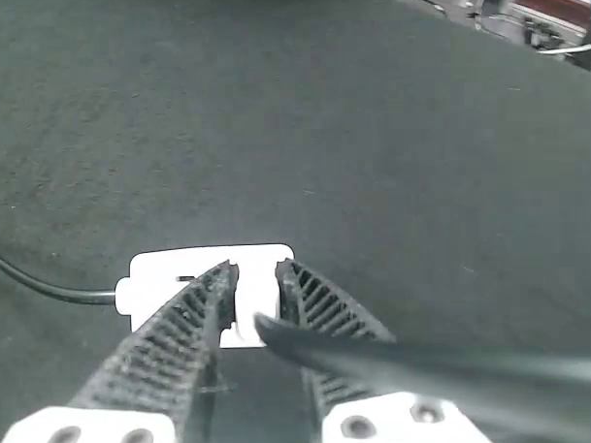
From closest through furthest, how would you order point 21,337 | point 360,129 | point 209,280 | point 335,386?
point 335,386 → point 209,280 → point 21,337 → point 360,129

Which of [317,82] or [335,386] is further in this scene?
[317,82]

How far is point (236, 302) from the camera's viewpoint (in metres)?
0.12

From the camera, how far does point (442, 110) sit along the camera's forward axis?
0.847ft

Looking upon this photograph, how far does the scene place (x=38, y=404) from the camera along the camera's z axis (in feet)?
0.56

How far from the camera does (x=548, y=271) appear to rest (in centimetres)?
22.1

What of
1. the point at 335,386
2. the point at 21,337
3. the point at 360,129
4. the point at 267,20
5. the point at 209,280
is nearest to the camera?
the point at 335,386

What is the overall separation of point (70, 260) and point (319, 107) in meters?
0.15

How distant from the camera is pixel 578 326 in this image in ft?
0.69

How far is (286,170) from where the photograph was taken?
0.23m

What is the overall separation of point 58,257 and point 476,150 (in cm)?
22.1

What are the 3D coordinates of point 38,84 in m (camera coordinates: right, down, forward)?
(-0.138, -0.073, 0.234)

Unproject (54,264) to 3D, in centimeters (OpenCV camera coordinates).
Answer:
(-10.6, 1.9, 19.4)

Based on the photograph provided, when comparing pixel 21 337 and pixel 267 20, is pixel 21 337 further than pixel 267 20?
No

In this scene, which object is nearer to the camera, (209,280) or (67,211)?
(209,280)

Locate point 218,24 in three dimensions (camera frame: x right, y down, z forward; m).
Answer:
(-0.047, -0.120, 0.268)

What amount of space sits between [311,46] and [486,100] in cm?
11.0

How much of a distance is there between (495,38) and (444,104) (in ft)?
0.24

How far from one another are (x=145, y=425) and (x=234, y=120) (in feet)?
0.62

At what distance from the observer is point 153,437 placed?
0.07 meters

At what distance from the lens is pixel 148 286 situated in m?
0.12

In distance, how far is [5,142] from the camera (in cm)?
21.7

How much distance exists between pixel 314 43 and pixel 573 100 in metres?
0.16
